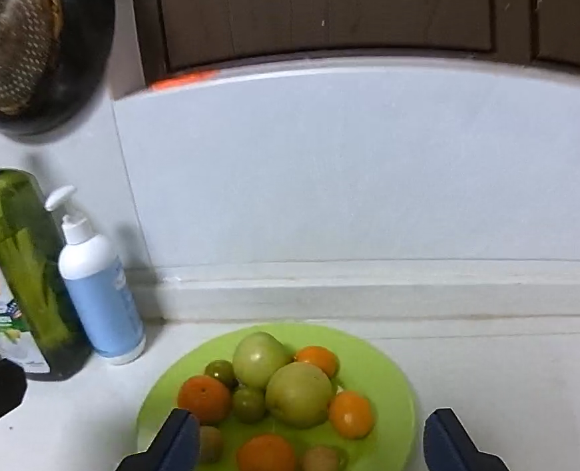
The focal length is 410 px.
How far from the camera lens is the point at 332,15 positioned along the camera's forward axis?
367 millimetres

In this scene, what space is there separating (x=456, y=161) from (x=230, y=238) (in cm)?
23.0

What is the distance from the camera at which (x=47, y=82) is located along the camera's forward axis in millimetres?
317

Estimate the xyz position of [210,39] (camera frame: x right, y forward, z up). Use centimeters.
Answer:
(-8.4, 39.1, 20.7)

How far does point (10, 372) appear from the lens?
0.379ft

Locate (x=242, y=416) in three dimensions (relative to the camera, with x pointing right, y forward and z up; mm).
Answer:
(-38, 294, -138)

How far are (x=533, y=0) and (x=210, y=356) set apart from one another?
0.483 metres

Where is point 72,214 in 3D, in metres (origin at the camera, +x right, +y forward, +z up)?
(-0.198, 0.339, 0.026)

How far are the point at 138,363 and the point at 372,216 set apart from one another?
27.7cm

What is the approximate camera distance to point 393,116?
1.107 feet

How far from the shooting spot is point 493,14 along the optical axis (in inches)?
13.27

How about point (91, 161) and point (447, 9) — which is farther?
point (91, 161)

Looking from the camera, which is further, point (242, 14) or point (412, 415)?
point (242, 14)

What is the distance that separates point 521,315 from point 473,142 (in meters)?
0.192

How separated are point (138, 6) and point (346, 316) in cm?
40.6

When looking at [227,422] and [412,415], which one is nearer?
[412,415]

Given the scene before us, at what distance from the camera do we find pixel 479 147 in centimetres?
33.6

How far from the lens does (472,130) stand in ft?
1.084

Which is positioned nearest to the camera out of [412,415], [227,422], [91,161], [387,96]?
[412,415]

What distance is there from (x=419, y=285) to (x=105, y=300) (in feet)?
0.994

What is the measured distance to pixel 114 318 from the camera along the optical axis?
1.198 feet

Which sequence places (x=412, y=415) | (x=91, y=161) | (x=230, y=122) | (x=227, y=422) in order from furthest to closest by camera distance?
(x=91, y=161) → (x=230, y=122) → (x=227, y=422) → (x=412, y=415)

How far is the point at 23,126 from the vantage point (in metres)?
0.357
